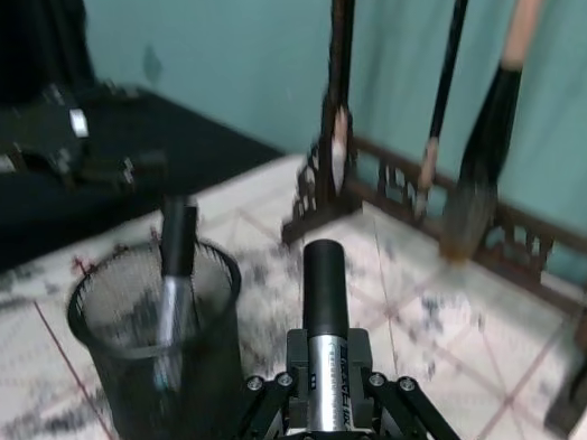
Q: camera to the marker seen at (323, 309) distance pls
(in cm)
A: Its depth is about 16.2 cm.
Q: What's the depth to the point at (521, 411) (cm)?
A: Its depth is about 25.2 cm.
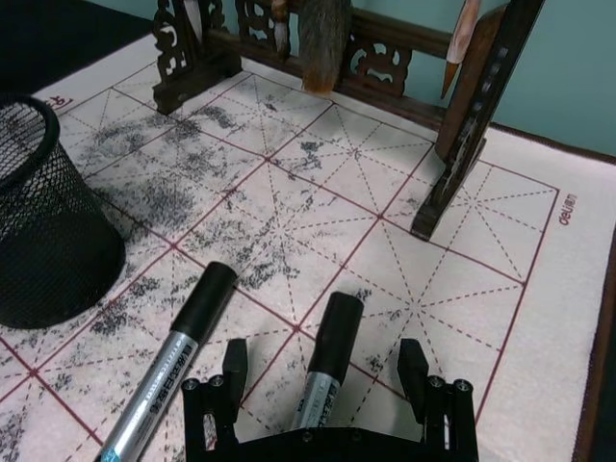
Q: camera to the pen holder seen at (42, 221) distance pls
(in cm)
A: Its depth is about 17.8 cm.
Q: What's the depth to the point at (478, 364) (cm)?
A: Its depth is about 20.1 cm.
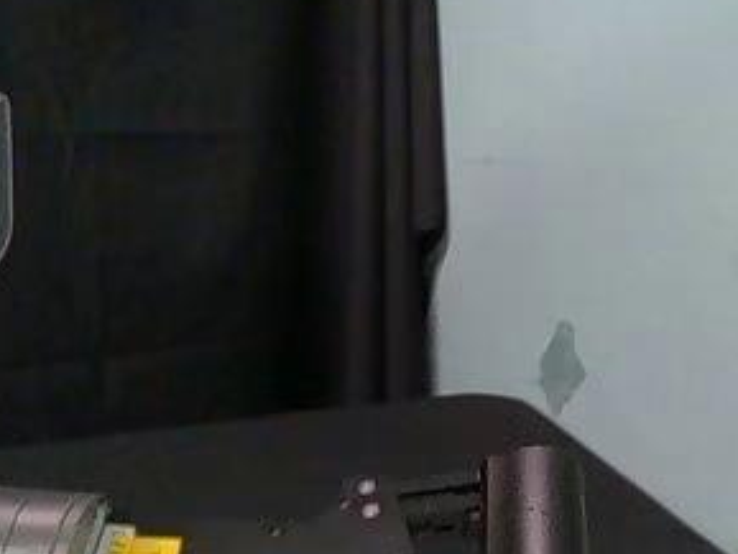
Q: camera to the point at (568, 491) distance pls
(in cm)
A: Its depth is about 17.2 cm.
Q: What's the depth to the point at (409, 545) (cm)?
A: Its depth is about 30.0 cm.
